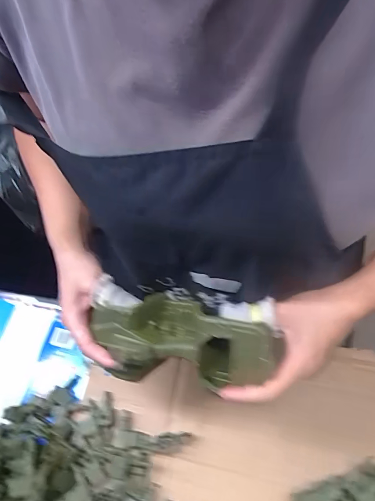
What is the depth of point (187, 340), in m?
0.289
